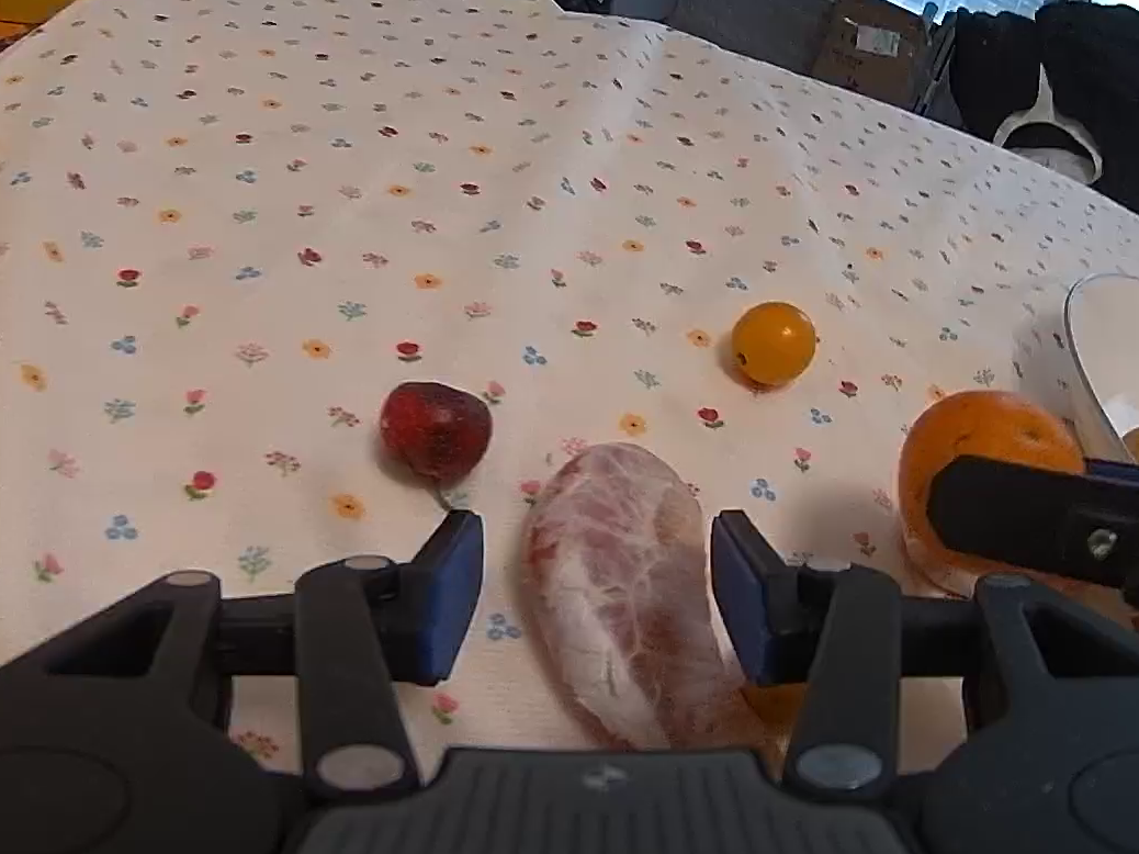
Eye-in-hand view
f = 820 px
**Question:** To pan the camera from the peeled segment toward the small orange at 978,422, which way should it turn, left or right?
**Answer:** Right.

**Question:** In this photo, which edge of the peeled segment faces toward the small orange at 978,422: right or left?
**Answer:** Right.

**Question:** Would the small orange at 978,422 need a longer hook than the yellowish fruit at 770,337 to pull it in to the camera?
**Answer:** No.

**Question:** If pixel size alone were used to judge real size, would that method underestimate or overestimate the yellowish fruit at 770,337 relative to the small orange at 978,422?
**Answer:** Underestimate.

